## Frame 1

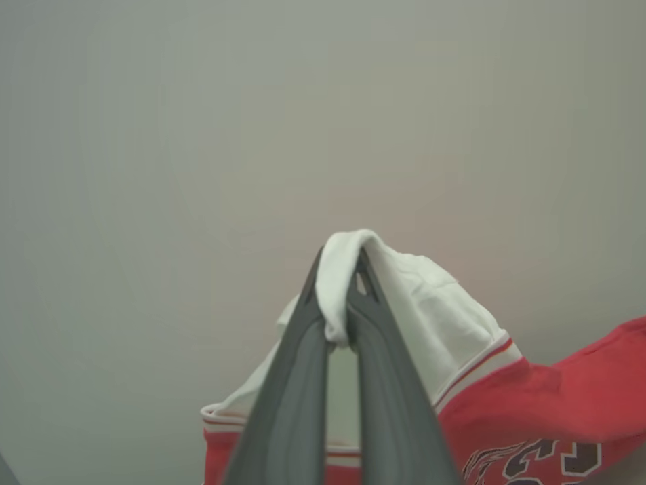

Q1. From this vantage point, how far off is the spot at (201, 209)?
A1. 36 cm

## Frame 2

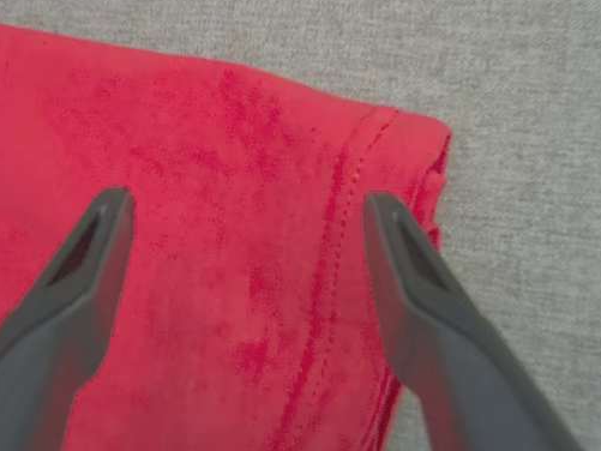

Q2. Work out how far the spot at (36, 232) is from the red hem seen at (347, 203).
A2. 8 cm

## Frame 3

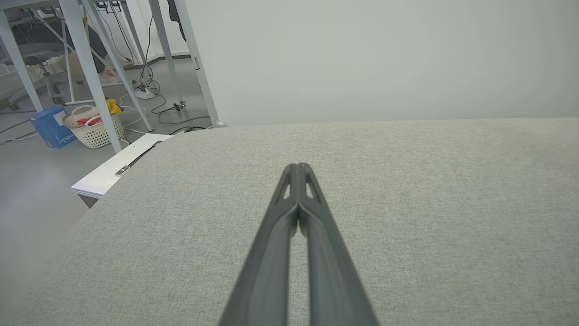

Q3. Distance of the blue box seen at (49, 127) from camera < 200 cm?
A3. Yes

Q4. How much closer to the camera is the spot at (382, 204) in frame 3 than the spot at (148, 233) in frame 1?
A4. 9 cm

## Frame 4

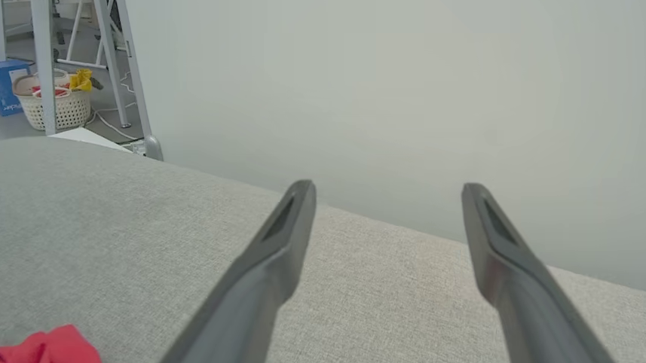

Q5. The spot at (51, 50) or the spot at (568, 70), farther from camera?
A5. The spot at (51, 50)

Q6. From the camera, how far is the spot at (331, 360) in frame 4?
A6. 28 cm

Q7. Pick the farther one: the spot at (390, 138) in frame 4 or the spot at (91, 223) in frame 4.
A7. The spot at (390, 138) in frame 4

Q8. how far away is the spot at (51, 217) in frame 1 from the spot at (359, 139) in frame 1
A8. 35 cm

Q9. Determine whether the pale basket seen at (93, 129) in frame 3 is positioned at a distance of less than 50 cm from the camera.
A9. No

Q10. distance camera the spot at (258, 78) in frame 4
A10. 68 cm

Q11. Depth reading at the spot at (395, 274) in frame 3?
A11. 21 cm

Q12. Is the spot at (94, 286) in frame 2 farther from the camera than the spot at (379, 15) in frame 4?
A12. No

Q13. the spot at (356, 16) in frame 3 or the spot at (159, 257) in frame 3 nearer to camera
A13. The spot at (159, 257) in frame 3

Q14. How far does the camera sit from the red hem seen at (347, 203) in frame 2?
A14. 13 cm

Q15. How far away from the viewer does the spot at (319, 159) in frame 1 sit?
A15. 36 cm

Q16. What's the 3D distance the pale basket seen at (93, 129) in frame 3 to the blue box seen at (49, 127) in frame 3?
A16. 32 cm

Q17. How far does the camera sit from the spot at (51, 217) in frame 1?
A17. 35 cm

